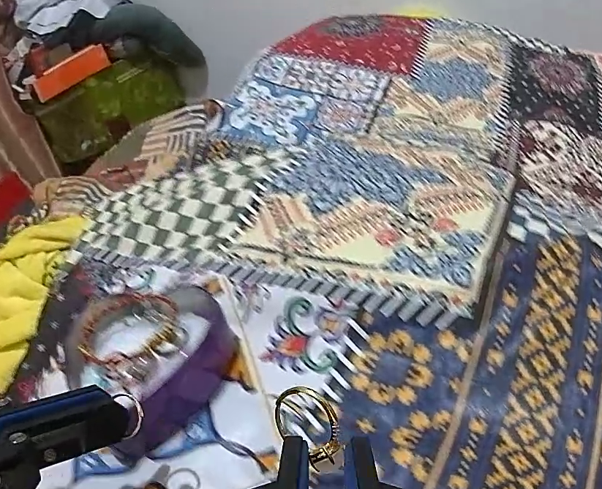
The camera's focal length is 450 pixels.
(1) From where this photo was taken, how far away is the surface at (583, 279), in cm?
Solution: approximately 20.5 centimeters
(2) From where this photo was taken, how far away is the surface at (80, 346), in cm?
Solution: approximately 23.8 centimeters
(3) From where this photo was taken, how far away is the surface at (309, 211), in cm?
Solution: approximately 30.4 centimeters
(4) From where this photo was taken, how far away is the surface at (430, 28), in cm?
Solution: approximately 68.3 centimeters
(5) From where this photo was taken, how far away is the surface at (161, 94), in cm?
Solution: approximately 165.7 centimeters
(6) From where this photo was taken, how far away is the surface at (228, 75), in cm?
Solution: approximately 169.3 centimeters
